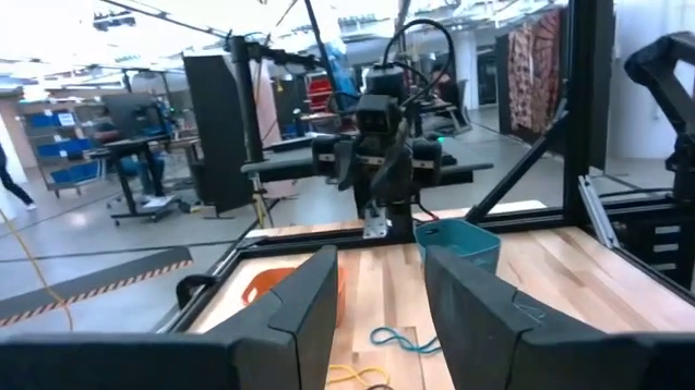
A string stretched from the point at column 83, row 216 to the point at column 73, row 101 would measure 5.6 ft.
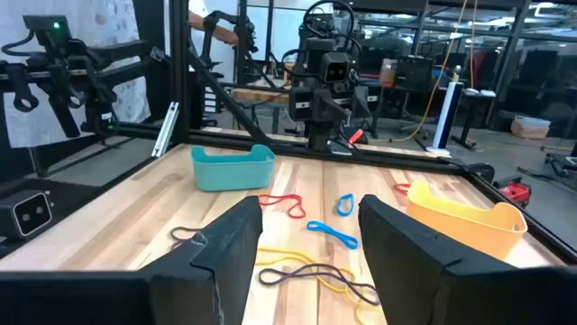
A string stretched from the point at column 407, row 53 to the point at column 13, row 189 would measure 14.8 ft.
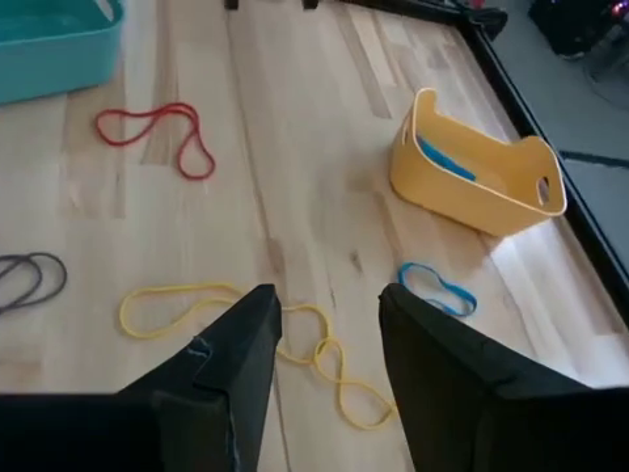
A string stretched from the point at column 433, row 405 to the point at column 433, row 201 would measure 1.1 ft.
